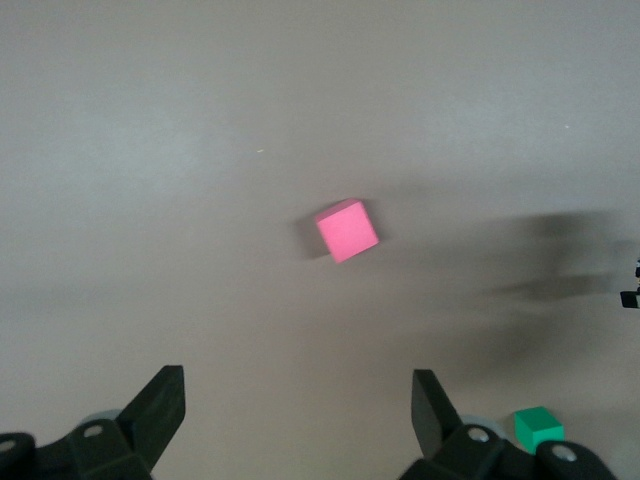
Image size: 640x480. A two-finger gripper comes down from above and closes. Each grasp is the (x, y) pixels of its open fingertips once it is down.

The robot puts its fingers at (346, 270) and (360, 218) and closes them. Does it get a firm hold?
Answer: No

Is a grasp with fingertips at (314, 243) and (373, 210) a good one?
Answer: Yes

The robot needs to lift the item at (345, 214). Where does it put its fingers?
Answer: [[317, 242], [371, 215]]

